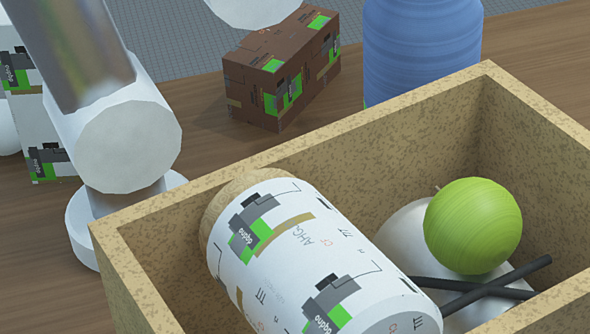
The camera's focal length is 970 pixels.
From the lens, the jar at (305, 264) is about 51.5 cm away.
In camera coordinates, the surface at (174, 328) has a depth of 50.7 cm.
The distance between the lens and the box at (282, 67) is 94.7 cm.
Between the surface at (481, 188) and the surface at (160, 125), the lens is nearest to the surface at (481, 188).
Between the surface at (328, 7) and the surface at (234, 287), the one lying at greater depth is the surface at (328, 7).
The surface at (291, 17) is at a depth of 101.1 cm.
